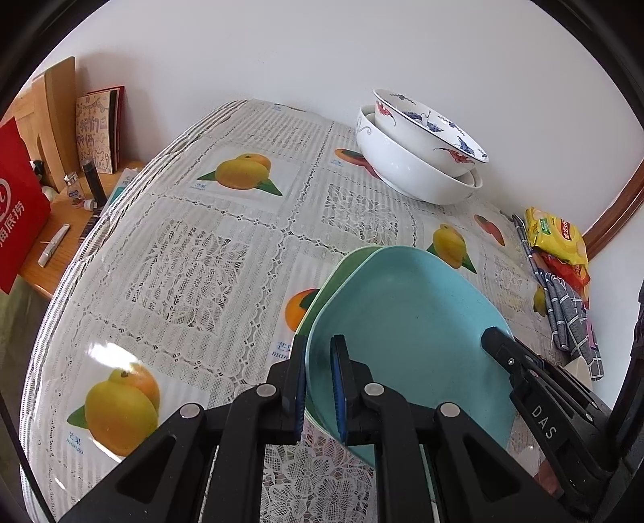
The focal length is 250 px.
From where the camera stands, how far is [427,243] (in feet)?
0.833

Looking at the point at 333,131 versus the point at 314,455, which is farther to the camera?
the point at 333,131

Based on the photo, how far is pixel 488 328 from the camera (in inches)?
5.91

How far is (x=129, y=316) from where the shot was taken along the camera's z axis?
5.24 inches

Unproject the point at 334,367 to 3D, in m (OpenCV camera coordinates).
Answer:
(0.007, 0.035, 0.094)

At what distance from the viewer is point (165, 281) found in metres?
0.154

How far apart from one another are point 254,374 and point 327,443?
65 millimetres

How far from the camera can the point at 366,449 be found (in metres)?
0.104

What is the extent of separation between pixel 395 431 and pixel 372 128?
0.915 ft

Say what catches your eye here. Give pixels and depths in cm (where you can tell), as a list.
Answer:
- red bag (16, 209)
- green plate (334, 282)
- light blue square plate (407, 322): 14.9 cm

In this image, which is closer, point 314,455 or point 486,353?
point 314,455

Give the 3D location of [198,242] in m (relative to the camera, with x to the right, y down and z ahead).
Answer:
(-0.094, -0.029, 0.177)

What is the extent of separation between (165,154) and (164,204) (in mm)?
95

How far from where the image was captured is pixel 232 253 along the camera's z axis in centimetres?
18.2

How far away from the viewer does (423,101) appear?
316 millimetres

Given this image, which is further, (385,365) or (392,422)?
(385,365)

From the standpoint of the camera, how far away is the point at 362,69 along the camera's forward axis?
29.1 cm

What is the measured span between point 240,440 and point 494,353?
0.555 ft
